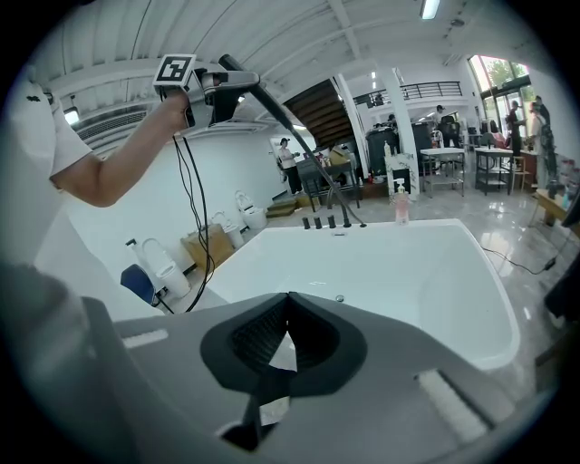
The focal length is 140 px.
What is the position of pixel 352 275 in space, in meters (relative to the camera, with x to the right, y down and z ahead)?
(0.441, 0.335, 0.897)

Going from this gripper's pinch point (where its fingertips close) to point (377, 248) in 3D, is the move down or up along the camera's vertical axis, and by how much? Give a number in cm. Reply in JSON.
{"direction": "down", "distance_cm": 7.6}

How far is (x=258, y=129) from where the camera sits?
11.549 ft

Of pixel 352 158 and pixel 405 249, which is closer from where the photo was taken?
pixel 405 249

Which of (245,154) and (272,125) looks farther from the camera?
(272,125)

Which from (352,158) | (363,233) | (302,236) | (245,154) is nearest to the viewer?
(363,233)

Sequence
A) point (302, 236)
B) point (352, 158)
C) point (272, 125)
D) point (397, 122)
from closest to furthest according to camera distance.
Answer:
1. point (302, 236)
2. point (397, 122)
3. point (352, 158)
4. point (272, 125)

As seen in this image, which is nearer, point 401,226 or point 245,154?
point 401,226

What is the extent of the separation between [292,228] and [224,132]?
11.333 feet

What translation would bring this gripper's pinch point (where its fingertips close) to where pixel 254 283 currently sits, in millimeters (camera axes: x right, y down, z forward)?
(-290, 404, 962)

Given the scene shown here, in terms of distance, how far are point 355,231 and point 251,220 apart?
2788 mm

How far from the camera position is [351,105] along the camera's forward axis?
2.20m

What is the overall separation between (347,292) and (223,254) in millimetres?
1957

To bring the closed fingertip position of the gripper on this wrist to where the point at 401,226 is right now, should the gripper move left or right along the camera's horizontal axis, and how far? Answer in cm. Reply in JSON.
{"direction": "right", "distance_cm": 63.8}

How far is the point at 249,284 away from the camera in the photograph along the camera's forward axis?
104.2 centimetres

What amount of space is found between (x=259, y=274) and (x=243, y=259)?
19.0 centimetres

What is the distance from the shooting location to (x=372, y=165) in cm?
249.1

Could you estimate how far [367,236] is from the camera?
77.9cm

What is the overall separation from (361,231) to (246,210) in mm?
2940

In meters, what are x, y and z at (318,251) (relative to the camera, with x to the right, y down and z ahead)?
(0.214, 0.176, 1.006)

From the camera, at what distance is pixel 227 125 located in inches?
103.37

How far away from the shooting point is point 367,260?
2.666ft

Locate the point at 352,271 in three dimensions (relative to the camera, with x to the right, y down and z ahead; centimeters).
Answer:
(43.7, 30.6, 89.3)

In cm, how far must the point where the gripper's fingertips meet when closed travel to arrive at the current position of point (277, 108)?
32.4

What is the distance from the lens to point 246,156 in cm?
349.9

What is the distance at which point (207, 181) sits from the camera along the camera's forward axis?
2.72 m

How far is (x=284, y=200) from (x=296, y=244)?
2998 millimetres
